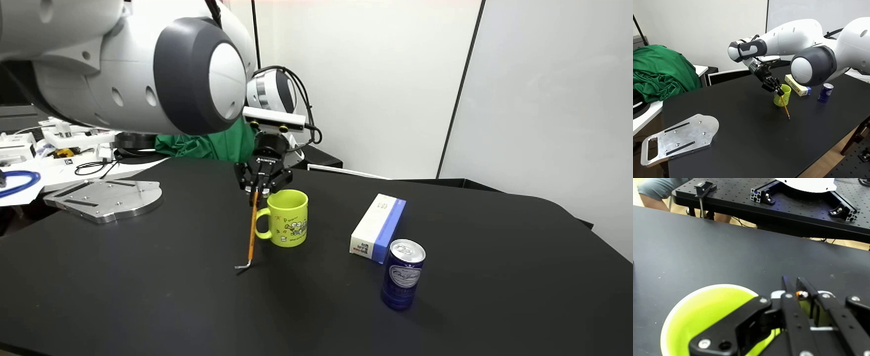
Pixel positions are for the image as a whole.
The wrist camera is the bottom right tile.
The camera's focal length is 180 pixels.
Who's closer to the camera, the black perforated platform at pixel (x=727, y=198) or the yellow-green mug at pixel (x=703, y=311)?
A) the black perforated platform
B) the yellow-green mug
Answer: B
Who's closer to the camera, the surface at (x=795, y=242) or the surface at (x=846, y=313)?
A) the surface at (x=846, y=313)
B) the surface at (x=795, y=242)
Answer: A
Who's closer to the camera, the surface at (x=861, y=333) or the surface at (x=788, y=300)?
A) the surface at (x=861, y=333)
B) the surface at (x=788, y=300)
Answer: A
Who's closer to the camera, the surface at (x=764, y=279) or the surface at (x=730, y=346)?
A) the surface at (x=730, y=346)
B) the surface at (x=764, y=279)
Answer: A
